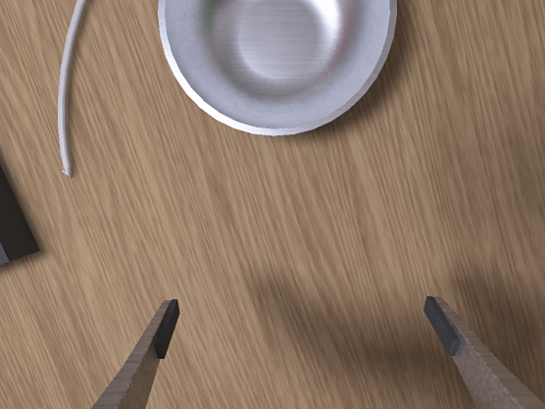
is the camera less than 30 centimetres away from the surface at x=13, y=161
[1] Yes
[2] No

[1] Yes

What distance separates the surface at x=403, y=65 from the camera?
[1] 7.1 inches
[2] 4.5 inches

[1] 7.1 inches

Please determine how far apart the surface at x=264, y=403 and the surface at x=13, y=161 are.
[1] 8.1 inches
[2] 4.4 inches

[1] 8.1 inches

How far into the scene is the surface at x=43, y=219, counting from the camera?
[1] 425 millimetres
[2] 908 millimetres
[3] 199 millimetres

[3] 199 millimetres

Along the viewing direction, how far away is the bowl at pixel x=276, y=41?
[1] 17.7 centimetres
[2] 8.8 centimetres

[1] 17.7 centimetres

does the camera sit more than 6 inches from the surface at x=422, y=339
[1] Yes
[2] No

[1] Yes

